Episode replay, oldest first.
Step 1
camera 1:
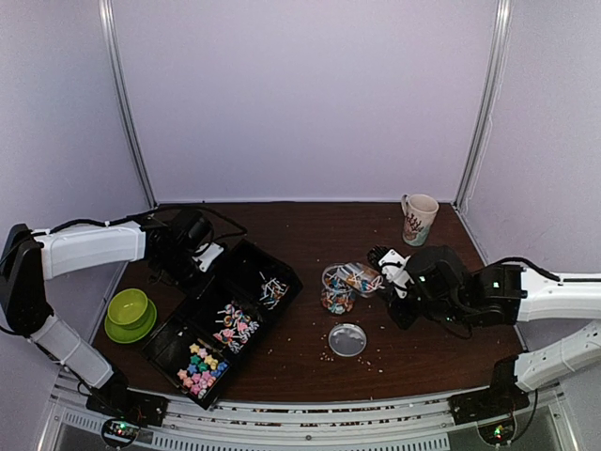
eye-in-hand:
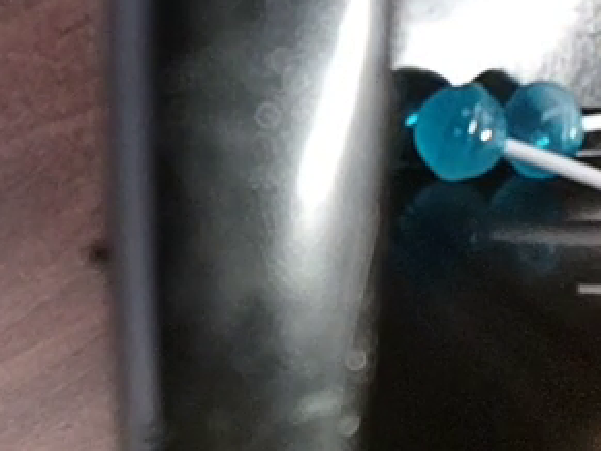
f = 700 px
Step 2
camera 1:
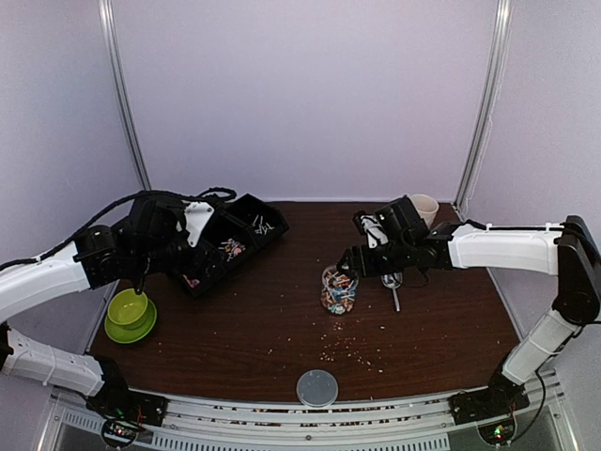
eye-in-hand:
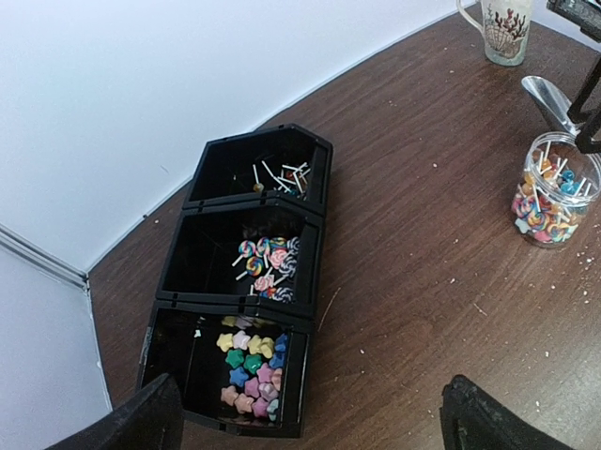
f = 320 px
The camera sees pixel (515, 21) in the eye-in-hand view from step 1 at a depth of 0.141 m.
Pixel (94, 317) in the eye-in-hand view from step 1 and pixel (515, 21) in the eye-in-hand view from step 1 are 0.118 m apart.
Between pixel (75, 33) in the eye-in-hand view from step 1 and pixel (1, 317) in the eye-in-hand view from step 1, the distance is 0.072 m.
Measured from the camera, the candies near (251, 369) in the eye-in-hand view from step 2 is 0.323 m away.
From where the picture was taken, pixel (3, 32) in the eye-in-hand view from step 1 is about 0.143 m away.
